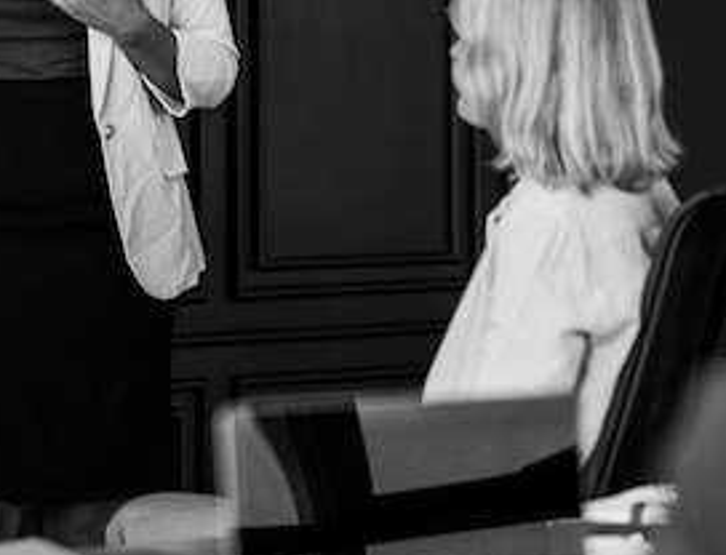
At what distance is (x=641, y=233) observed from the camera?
2605 mm

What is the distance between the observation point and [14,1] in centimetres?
375

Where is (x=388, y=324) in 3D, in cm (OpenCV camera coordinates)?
(6, 10, 482)

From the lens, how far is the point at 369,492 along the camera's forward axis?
1.36 metres

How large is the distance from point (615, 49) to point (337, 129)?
2.21 metres

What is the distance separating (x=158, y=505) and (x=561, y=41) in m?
0.96

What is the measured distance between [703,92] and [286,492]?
4027 mm

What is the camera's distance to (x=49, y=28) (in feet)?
12.4

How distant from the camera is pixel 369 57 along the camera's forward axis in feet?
15.7

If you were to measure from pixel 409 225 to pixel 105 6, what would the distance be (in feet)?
4.77

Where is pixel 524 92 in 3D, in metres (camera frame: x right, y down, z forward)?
(0.19, -0.22, 2.57)

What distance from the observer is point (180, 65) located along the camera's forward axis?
3.70 meters

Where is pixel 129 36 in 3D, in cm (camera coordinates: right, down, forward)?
(-38, -40, 358)

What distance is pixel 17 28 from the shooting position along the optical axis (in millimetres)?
3752

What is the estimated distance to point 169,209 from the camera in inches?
151

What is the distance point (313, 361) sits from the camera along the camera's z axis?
4.72 metres

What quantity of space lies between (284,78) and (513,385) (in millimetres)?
2344
